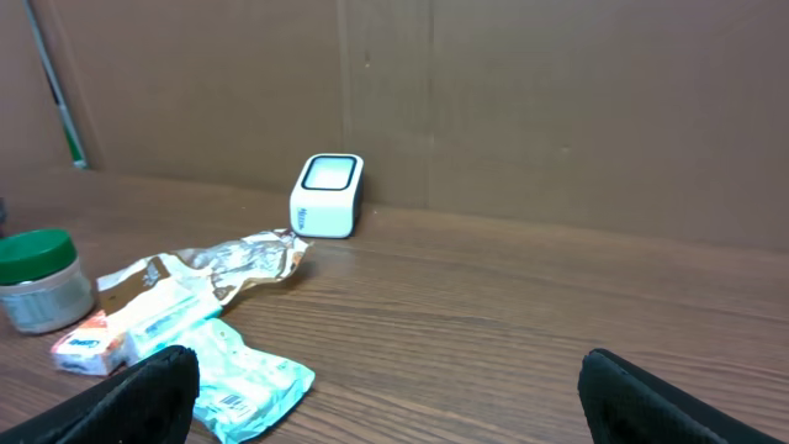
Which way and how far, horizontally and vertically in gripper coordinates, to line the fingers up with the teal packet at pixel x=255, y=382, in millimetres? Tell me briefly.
You'd move 101 mm to the left and 161 mm down.

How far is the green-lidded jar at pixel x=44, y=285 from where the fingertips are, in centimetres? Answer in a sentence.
Distance from the claw tips to the green-lidded jar at pixel x=44, y=285 is estimated at 42.2 cm.

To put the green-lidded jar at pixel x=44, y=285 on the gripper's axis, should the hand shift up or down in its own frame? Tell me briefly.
Shift down.

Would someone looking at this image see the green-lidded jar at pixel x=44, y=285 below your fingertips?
No.

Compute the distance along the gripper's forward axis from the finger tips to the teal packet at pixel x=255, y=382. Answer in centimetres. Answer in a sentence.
Counting only the direction the gripper points, the teal packet at pixel x=255, y=382 is ahead of the jaw tips by 14.6 cm.

